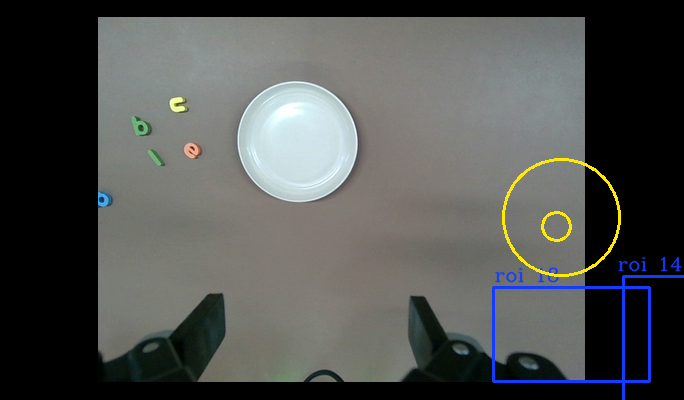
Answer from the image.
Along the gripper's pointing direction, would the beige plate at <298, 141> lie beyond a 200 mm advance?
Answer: yes
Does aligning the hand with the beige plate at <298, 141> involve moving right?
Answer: no
